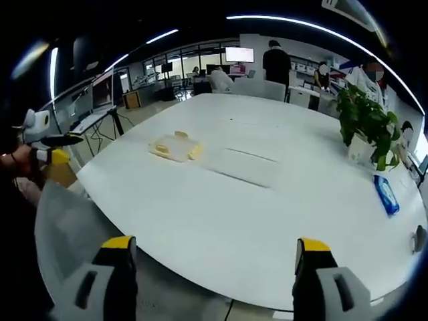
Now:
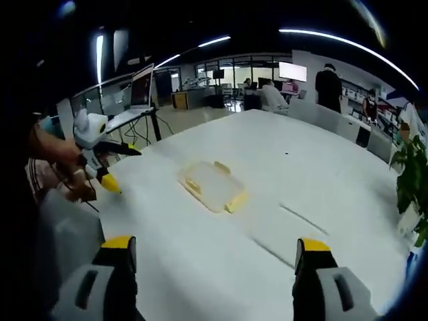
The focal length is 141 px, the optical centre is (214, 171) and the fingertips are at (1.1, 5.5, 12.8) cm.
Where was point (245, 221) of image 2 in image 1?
[204, 161]
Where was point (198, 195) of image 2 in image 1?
[167, 154]
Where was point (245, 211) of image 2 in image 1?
[203, 156]
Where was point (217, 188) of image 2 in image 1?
[179, 148]
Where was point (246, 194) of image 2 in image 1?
[202, 147]
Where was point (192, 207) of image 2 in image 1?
[162, 164]
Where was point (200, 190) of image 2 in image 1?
[168, 150]
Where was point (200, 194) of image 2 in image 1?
[168, 153]
